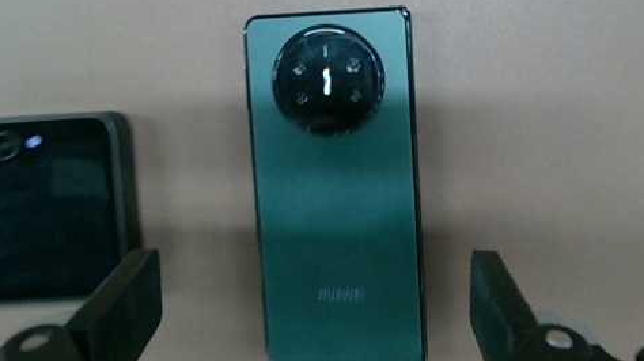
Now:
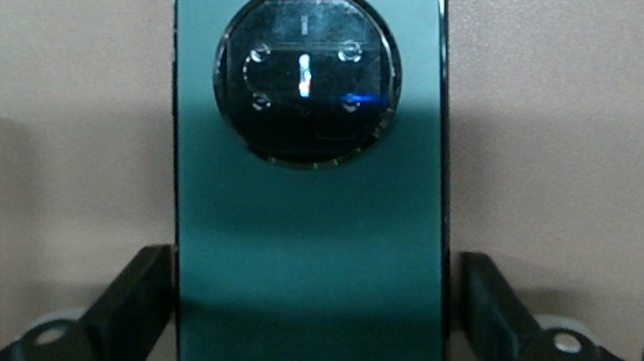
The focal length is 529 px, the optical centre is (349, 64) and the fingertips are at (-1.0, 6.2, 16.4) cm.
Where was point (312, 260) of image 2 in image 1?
[337, 192]
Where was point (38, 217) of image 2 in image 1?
[165, 176]
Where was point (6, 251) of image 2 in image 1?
[147, 197]
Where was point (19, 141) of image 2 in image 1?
[150, 129]
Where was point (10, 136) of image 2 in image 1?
[144, 126]
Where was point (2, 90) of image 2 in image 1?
[136, 97]
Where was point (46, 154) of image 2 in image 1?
[168, 136]
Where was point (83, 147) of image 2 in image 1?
[190, 130]
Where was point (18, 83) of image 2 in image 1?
[146, 93]
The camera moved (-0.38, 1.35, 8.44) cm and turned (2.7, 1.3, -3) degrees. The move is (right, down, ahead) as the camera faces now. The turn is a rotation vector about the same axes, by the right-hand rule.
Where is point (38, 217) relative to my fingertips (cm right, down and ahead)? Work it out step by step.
Match in image 1: (165, 176)
Lens distortion: small
With the camera's turn undone = (165, 176) rotated by (-2.7, -1.3, 3) degrees = (143, 193)
Disparity in x = 143 - 38 = 105 px
Pixels from centre = 143 - 349 = -206 px
Depth = (focal length · move right - pixels from centre · move ahead) / disparity = (529 · (-0.38) - (-206) · 8.44) / 105 = (-201.02 - (-1738.64)) / 105 = 1537.62 / 105 = 14.6 cm
Right of the camera = (x - centre x) · depth / focal length = (38 - 349) · 14.6 / 529 = -8.6 cm
Down from the camera = (y - centre y) · depth / focal length = (217 - 64) · 14.6 / 529 = 4.2 cm
From the fingertips = (right, down, depth) - fingertips = (-8.6, 4.2, 14.6) - (-1.0, 6.2, 16.4) = (-7.6, -2.0, -1.8) cm
Between the fingers? no
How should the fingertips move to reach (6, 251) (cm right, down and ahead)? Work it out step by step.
Match in image 1: (147, 197)
Lens distortion: small
With the camera's turn undone = (147, 197) rotated by (-2.7, -1.3, 3) degrees = (123, 214)
Disparity in x = 123 - 6 = 117 px
Pixels from centre = 123 - 349 = -226 px
Depth = (focal length · move right - pixels from centre · move ahead) / disparity = (529 · (-0.38) - (-226) · 8.44) / 117 = (-201.02 - (-1907.44)) / 117 = 1706.42 / 117 = 14.6 cm
Right of the camera ≈ -9.6 cm
Down from the camera ≈ 5.3 cm
From the fingertips = (right, down, depth) - fingertips = (-9.6, 5.3, 14.6) - (-1.0, 6.2, 16.4) = (-8.6, -0.9, -1.8) cm
Between the fingers? no
